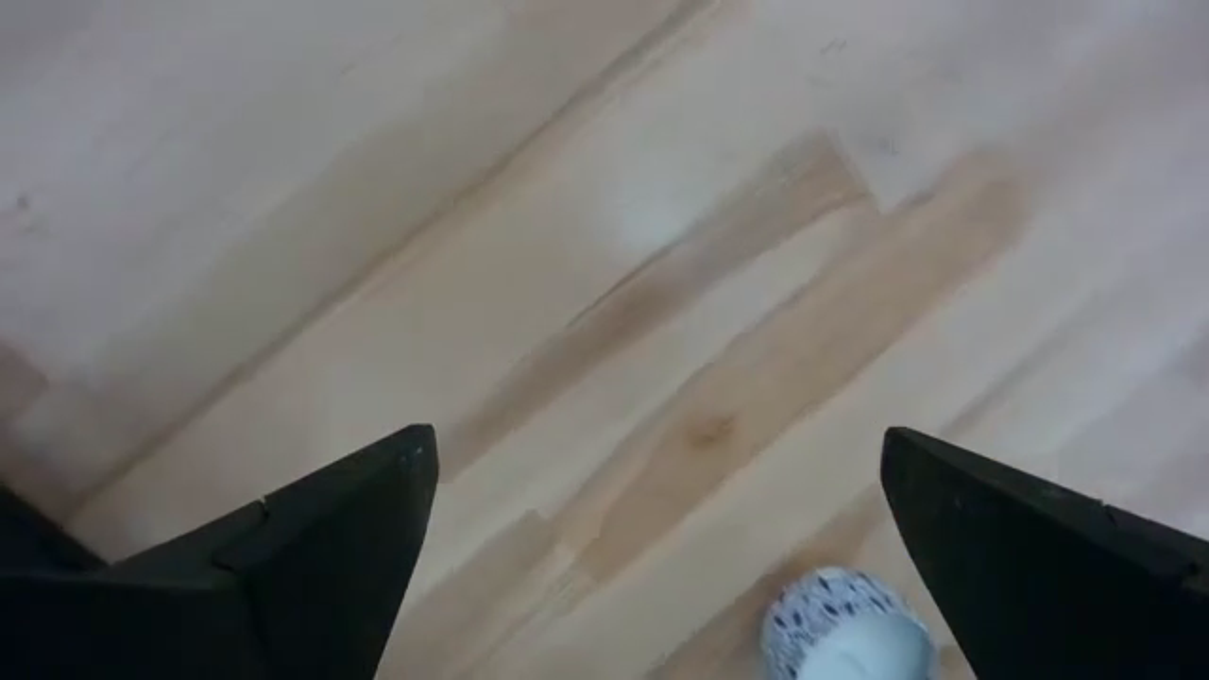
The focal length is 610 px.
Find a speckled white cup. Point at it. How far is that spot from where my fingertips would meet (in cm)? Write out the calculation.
Where the fingertips would meet: pixel (666, 453), depth: about 11.0 cm
Speckled white cup: pixel (845, 633), depth: about 22.0 cm
Ahead = object depth - fingertip depth = 22.0 - 11.0 = 11.0 cm
Right of the fingertips: about 7.5 cm
Down from the fingertips: about 8.5 cm
Total distance = sqrt(ahead^2 + right^2 + down^2) = sqrt(11.0^2 + 7.5^2 + 8.5^2) = 15.8 cm
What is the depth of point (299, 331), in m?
0.193
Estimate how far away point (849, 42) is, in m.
0.209
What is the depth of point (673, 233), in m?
0.211
